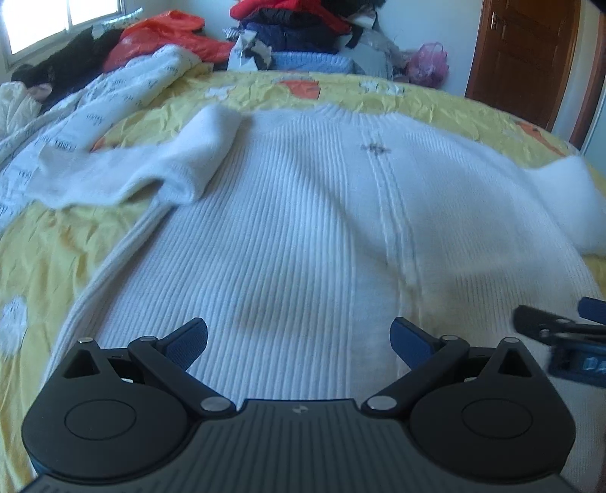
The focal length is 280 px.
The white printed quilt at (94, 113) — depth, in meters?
0.336 m or so.

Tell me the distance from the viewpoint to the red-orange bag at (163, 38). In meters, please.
I'd say 0.615 m.

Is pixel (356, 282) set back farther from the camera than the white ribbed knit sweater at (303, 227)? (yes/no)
no

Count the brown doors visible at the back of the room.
One door

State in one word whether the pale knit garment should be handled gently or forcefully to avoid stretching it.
Gently

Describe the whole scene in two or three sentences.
A pale ribbed knit garment is spread out on a yellow patterned cloth, with a black gripper with blue pads in the foreground. Piles of clothes and fabric lie towards the back of the room, near a window on the left and a brown door on the right.

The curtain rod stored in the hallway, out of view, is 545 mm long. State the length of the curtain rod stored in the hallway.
545 mm

